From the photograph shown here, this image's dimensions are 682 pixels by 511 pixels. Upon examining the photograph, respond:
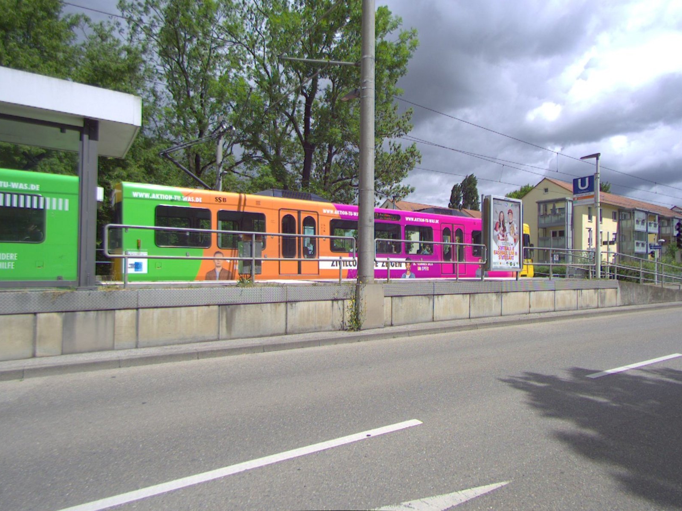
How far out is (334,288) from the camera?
26.3 feet

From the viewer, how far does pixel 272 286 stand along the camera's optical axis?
289 inches

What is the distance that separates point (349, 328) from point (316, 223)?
6721 mm

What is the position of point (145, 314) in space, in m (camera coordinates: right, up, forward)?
(-2.91, -0.84, 6.27)

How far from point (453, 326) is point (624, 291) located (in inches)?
361

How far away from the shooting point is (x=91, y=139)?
5939 mm

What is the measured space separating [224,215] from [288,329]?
8578 millimetres

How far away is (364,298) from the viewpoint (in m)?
8.28

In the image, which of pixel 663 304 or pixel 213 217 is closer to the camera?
pixel 213 217

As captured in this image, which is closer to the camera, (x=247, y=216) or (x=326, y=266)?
(x=326, y=266)

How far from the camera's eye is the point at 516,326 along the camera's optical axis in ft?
30.4

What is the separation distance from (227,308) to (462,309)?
569cm

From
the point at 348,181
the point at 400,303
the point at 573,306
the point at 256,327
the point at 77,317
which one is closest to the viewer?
the point at 77,317

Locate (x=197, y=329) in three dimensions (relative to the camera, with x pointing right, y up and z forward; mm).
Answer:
(-2256, -1116, 6589)

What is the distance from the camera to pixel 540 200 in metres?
50.7

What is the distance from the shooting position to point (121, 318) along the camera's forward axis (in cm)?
606

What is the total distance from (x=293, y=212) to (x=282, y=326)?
6.81 meters

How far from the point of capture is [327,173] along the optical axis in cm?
2626

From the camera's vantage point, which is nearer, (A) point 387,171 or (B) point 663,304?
(B) point 663,304

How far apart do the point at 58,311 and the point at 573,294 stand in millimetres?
12883

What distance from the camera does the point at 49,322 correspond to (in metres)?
5.61

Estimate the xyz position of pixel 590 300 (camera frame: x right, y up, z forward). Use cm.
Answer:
(788, -138, 1313)

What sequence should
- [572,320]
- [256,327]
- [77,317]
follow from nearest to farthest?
[77,317], [256,327], [572,320]
